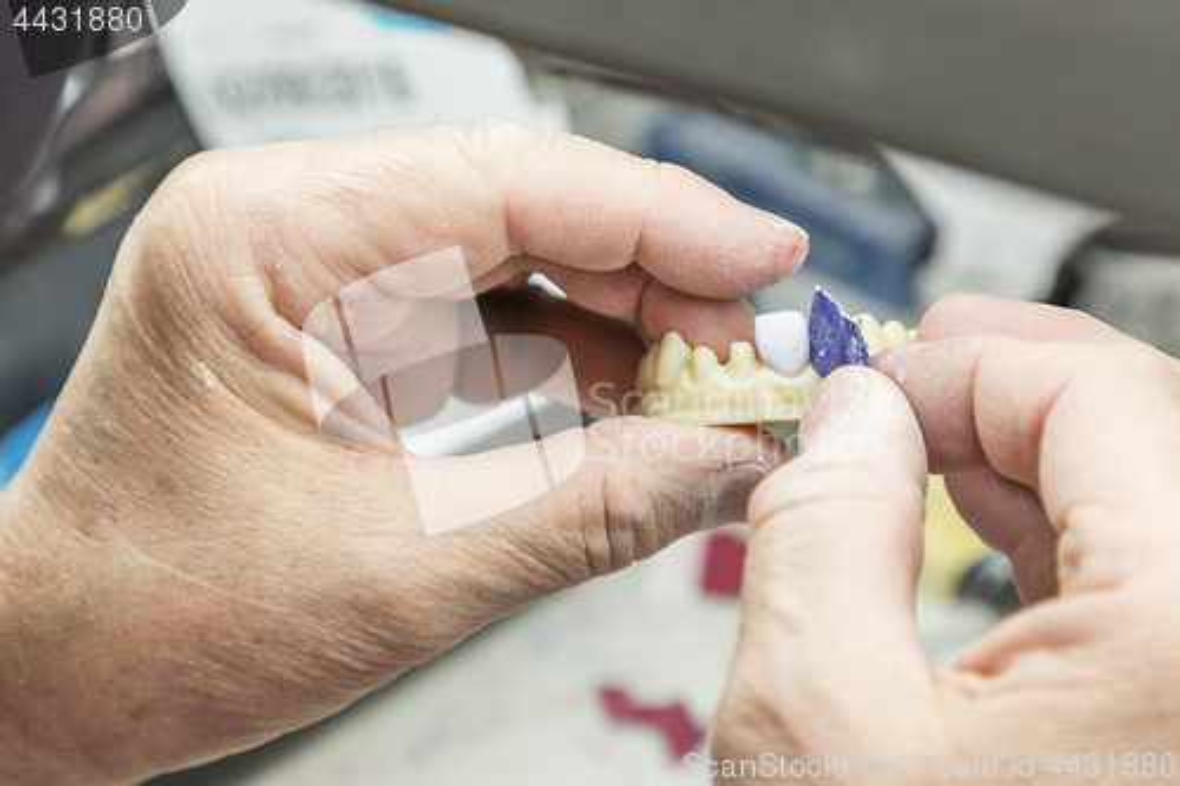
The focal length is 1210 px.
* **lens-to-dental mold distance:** 18.2 cm.
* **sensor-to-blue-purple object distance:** 17.1 cm.
